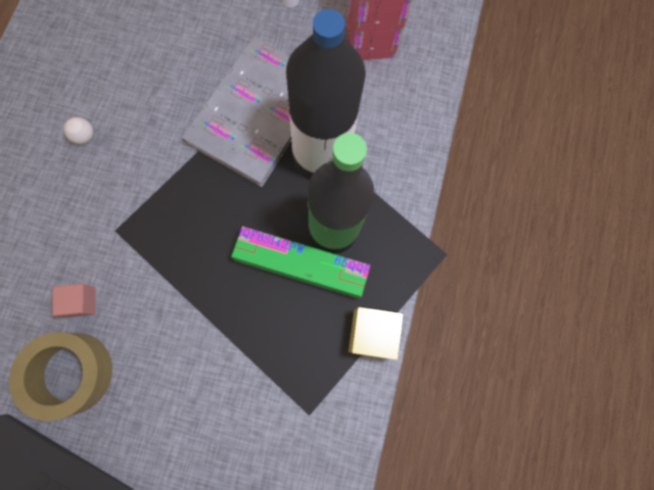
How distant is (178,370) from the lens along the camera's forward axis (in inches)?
25.70

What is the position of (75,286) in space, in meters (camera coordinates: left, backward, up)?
(0.350, -0.632, -0.057)

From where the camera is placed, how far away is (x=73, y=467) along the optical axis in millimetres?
610

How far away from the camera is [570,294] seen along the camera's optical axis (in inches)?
61.58

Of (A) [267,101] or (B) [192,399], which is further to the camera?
(A) [267,101]

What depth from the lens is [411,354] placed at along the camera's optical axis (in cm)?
150.2

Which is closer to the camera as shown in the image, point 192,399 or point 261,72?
point 192,399

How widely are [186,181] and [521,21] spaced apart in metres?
1.651

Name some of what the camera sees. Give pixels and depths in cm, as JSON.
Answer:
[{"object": "book", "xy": [247, 114], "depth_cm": 71.6}, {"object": "bottle", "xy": [323, 91], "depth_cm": 47.6}, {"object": "box", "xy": [300, 262], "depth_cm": 65.3}]

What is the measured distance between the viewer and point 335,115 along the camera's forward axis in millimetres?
510

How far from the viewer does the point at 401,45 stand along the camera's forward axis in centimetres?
77.8

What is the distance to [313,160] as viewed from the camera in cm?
63.6

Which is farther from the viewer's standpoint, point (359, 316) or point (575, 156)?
point (575, 156)

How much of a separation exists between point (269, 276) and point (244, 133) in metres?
0.226

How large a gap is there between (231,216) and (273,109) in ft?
0.599

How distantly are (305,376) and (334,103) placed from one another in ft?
1.252

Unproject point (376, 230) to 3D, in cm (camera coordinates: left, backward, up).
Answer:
(-7.7, -70.5, 2.3)

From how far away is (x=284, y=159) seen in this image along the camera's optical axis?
0.724 meters
